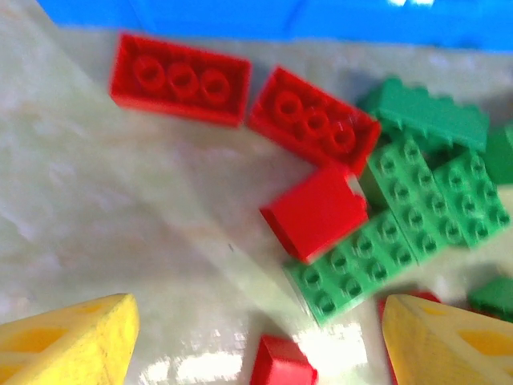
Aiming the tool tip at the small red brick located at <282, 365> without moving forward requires 1 centimetre right and 6 centimetres down.
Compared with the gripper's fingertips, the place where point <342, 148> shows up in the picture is higher.
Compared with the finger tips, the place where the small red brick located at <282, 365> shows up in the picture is lower.
